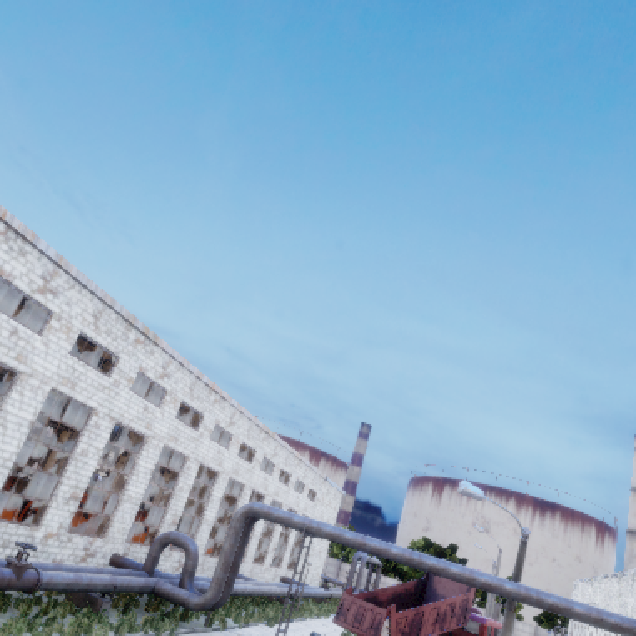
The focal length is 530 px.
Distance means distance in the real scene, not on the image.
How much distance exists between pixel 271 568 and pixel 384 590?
21.0 meters

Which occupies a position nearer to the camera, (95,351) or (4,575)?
(4,575)

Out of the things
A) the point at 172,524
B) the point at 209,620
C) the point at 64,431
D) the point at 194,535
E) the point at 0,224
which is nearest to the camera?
the point at 0,224

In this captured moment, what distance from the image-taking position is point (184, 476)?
102 feet

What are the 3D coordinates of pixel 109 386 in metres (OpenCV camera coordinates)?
(-9.49, 3.14, 23.97)

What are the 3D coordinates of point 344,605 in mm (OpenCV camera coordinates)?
(1257, 14007, 26024)

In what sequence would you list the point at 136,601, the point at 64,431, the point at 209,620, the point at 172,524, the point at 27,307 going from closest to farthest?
1. the point at 136,601
2. the point at 209,620
3. the point at 27,307
4. the point at 172,524
5. the point at 64,431

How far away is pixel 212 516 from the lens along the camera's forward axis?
3493 centimetres

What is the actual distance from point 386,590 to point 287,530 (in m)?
23.8

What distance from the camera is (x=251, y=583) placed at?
34.0 m

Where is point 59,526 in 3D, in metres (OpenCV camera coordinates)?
(-11.00, 8.88, 22.37)

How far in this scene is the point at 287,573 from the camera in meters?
50.4

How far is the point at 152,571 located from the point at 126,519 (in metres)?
4.07

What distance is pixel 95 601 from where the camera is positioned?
18962 millimetres

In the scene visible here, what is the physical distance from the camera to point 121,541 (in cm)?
2640

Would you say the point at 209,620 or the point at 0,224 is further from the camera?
the point at 209,620

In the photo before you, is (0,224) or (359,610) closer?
(0,224)

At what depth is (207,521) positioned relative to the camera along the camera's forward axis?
34.4m

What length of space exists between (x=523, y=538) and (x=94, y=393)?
59.4 ft

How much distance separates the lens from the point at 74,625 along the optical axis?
15.4 metres

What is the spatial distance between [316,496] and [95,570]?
37166 millimetres

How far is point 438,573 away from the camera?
19.7m

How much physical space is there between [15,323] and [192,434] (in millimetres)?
14365
